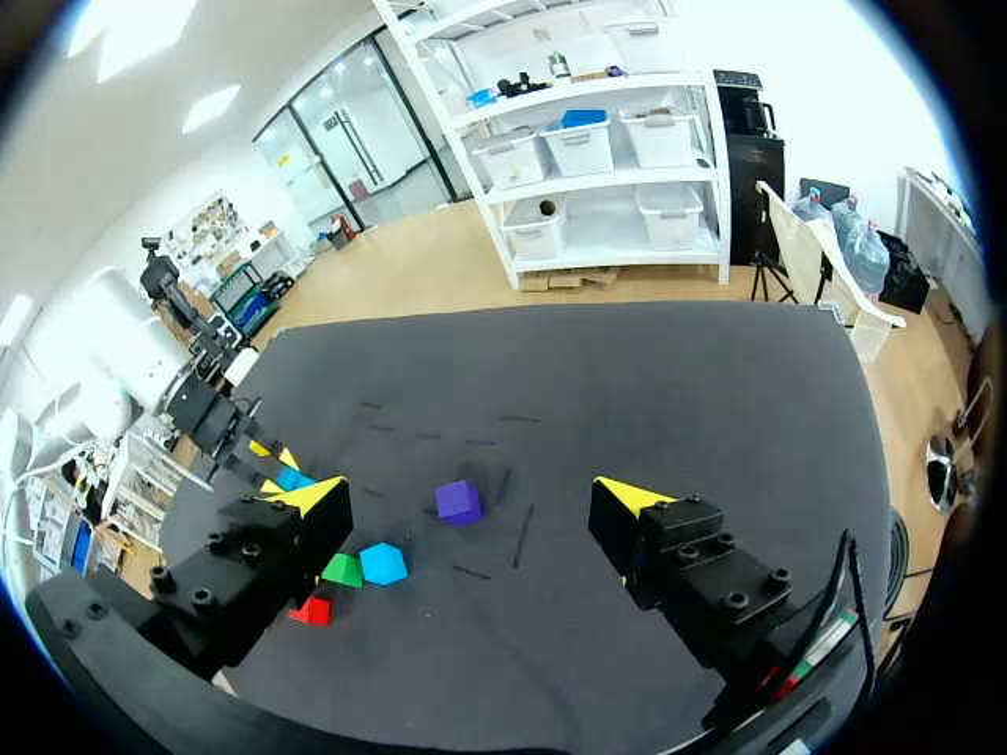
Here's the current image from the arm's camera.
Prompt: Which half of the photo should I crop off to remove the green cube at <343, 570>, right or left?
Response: Left.

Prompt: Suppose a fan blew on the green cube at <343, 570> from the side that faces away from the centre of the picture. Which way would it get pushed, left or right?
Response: Right.

